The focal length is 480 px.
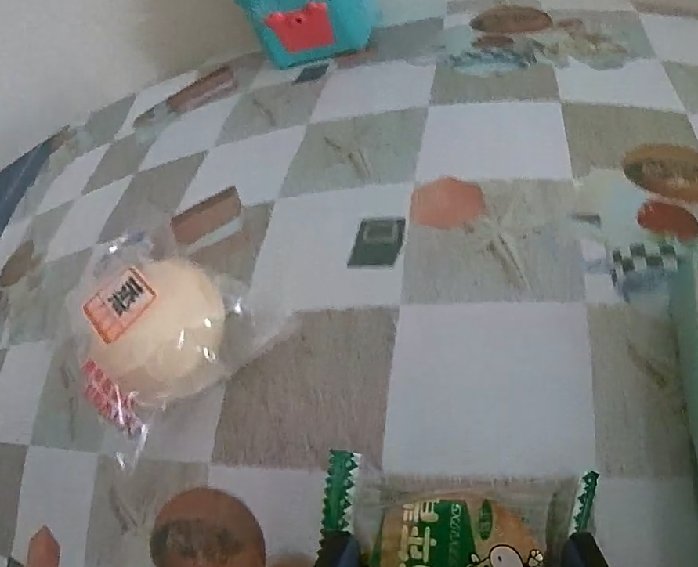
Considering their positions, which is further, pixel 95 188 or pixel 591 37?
pixel 95 188

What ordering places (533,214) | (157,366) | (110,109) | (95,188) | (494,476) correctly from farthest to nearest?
(110,109) → (95,188) → (533,214) → (157,366) → (494,476)

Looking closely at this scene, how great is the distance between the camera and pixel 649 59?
0.750ft

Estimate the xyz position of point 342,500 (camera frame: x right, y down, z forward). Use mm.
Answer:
(-3, 58, 122)

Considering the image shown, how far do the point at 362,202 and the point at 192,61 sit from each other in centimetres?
29.6

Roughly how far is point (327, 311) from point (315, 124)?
0.13m

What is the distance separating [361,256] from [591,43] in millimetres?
206

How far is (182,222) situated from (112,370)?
0.12 m

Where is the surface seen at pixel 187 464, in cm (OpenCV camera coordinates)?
(-6.4, 6.4, 16.7)

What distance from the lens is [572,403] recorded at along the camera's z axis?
13.4 centimetres

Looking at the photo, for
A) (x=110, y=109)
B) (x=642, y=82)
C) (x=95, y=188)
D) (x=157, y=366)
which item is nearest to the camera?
(x=157, y=366)

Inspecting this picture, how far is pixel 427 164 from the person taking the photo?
0.700ft

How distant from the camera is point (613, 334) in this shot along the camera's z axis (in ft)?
0.47

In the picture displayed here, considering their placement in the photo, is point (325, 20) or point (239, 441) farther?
point (325, 20)

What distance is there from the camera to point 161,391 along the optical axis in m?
0.15

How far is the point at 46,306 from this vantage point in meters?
0.27

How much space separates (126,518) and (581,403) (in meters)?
0.18

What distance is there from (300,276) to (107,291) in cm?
7.8

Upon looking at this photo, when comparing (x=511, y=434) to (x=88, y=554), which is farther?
(x=88, y=554)

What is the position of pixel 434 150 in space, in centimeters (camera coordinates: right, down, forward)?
(3.7, -6.3, 21.8)

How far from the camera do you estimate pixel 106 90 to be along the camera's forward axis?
42.3 centimetres

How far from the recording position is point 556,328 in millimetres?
149

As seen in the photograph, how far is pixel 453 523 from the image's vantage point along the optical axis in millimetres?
106
